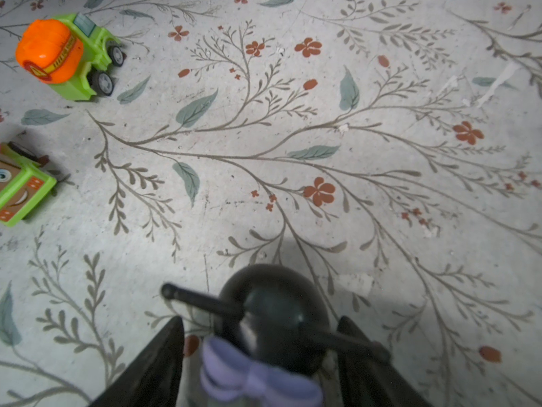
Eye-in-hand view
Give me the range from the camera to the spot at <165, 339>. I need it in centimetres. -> Approximately 7.7 cm.
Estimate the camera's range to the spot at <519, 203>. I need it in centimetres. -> Roughly 11.7 cm.
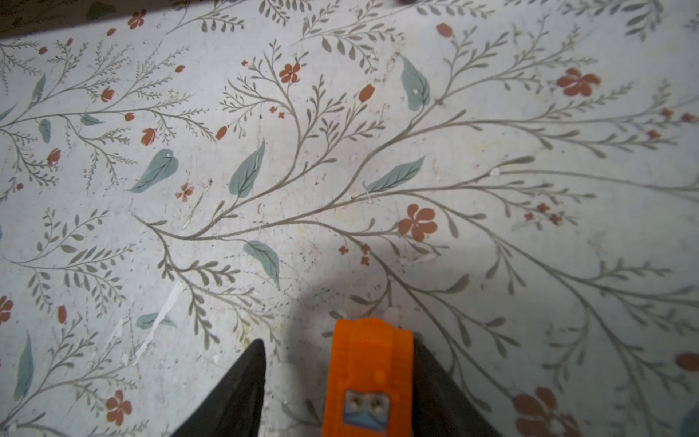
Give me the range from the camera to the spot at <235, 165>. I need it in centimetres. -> Approximately 13.5 cm.
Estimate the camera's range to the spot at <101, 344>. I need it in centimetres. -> Roughly 12.7 cm.
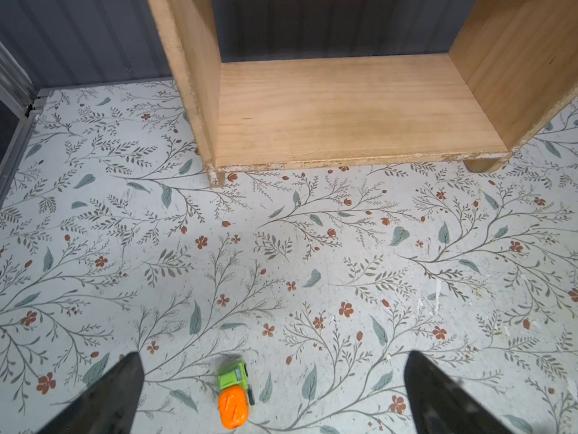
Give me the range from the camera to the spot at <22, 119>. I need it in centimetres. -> Approximately 48.0 cm.
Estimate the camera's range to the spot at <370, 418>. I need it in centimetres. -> Roughly 26.8 cm.
